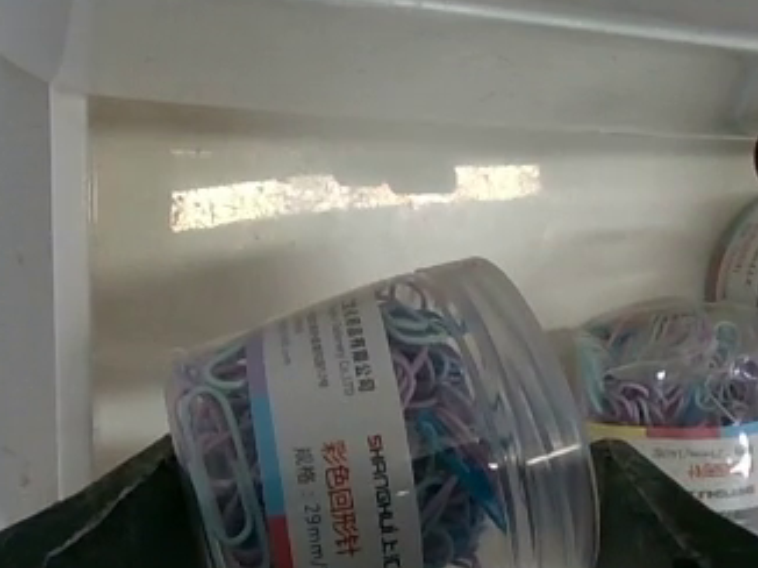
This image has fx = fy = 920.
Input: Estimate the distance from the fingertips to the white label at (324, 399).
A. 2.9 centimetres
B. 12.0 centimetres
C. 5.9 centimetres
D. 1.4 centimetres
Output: A. 2.9 centimetres
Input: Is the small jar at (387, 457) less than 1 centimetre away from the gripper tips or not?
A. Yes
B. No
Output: B. No
